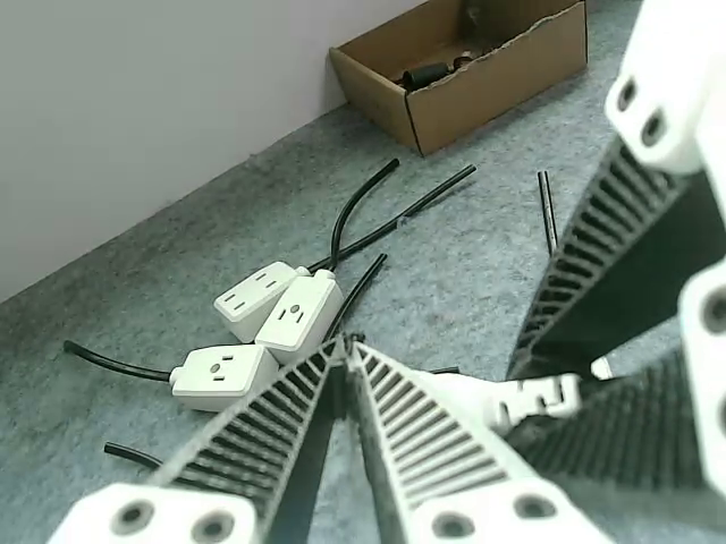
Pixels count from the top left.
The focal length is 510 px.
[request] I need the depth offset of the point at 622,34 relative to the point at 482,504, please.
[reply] 33 centimetres.
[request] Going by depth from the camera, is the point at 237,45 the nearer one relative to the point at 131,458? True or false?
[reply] False.
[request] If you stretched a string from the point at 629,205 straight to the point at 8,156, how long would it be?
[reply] 43 centimetres.
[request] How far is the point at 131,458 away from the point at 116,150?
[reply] 26 centimetres.
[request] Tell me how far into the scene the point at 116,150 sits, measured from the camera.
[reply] 41 centimetres.
